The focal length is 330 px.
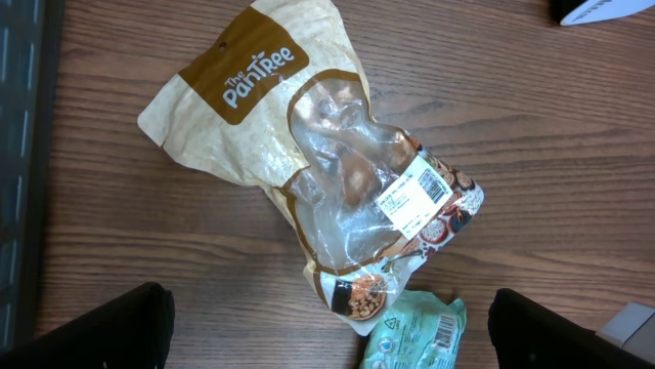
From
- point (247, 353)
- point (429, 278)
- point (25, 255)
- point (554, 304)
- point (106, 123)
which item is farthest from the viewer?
point (554, 304)

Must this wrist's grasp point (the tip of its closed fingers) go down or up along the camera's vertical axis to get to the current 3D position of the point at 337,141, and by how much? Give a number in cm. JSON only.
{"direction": "up", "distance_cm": 6.4}

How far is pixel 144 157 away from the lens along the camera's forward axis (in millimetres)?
234

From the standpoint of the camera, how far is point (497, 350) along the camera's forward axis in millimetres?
92

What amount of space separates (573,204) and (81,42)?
413 mm

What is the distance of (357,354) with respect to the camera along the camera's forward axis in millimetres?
273

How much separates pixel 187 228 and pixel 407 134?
0.175 m

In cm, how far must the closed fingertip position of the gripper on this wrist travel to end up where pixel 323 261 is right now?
13.0

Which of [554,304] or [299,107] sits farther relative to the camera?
[554,304]

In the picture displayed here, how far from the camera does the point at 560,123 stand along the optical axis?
0.290m

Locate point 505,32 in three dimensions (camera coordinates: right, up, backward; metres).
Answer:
(0.147, 0.128, -0.275)

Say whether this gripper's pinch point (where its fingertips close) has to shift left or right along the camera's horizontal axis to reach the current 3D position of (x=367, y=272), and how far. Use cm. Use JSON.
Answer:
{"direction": "right", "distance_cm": 2.8}

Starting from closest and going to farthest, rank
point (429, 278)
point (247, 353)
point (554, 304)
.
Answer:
point (247, 353), point (429, 278), point (554, 304)

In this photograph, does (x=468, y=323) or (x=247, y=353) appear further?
(x=468, y=323)

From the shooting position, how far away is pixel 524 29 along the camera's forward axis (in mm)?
278

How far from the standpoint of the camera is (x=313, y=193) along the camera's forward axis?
21.5 cm

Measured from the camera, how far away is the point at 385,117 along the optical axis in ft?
0.862

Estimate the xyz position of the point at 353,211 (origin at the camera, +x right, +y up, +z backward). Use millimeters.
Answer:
(17, -18, -228)

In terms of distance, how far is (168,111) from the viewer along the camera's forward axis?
0.709ft

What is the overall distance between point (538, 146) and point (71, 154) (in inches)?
14.41

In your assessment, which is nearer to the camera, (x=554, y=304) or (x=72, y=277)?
(x=72, y=277)

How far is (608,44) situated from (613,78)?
30mm

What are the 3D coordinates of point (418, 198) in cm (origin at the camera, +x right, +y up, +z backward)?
(6.2, -0.9, -23.2)

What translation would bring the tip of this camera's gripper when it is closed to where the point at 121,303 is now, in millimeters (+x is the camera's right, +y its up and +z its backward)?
(-48, 5, 17)

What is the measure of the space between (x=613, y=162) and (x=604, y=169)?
11mm

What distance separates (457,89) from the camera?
27.2cm

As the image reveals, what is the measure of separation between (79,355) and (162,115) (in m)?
0.183
